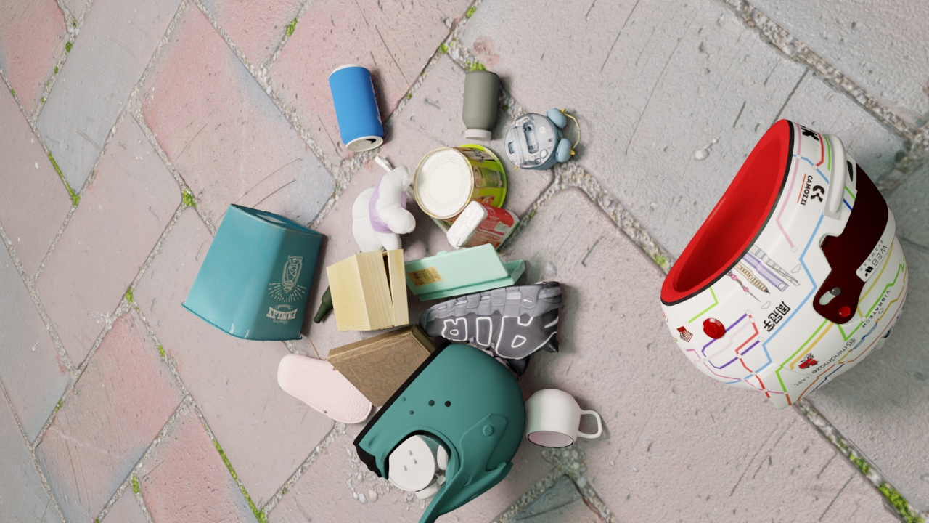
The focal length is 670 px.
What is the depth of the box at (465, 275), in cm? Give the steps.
Edges: (406, 283), (523, 261)
Actual size parallel to the image plane ≈ 19.8 cm
Apparent size = √((523 - 406)² + (283 - 261)²) = 119 px
Distance = focal length · actual size / apparent size = 670 · 19.8 / 119 = 111.5 cm
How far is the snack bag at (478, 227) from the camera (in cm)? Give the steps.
Edges: (451, 225), (517, 225)
Actual size parallel to the image plane ≈ 10.8 cm
Apparent size = 517 - 451 = 66 px
Distance = focal length · actual size / apparent size = 670 · 10.8 / 66 = 109.6 cm
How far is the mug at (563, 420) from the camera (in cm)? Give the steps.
Edges: (525, 420), (602, 420)
Actual size parallel to the image plane ≈ 11.9 cm
Apparent size = 602 - 525 = 77 px
Distance = focal length · actual size / apparent size = 670 · 11.9 / 77 = 103.5 cm
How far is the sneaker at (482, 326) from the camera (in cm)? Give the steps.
Edges: (419, 325), (561, 305)
Actual size parallel to the image plane ≈ 23.4 cm
Apparent size = √((561 - 419)² + (325 - 305)²) = 143 px
Distance = focal length · actual size / apparent size = 670 · 23.4 / 143 = 109.6 cm
